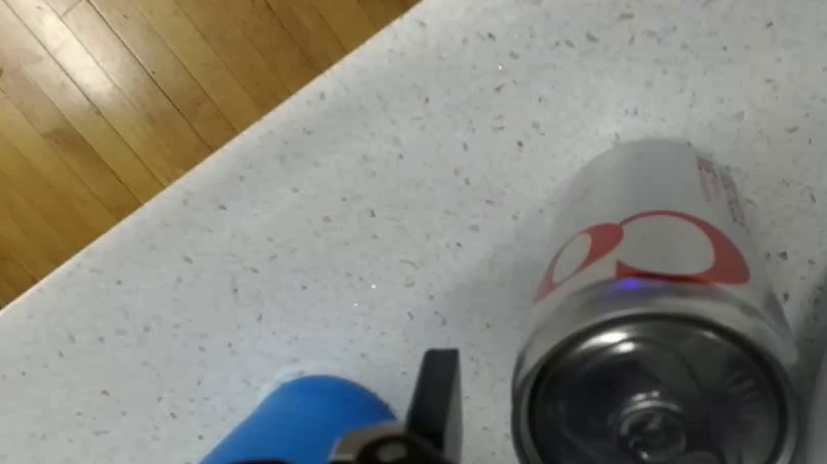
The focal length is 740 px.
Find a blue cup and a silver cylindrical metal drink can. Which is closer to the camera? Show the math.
Blue cup: pixel (317, 407), depth ≈ 25.9 cm
Silver cylindrical metal drink can: pixel (657, 404), depth ≈ 13.5 cm
Compare the depths: 13.5 < 25.9
Closer to the camera: silver cylindrical metal drink can
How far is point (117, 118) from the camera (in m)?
1.20
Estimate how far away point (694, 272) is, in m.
0.14
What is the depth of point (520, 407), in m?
0.14
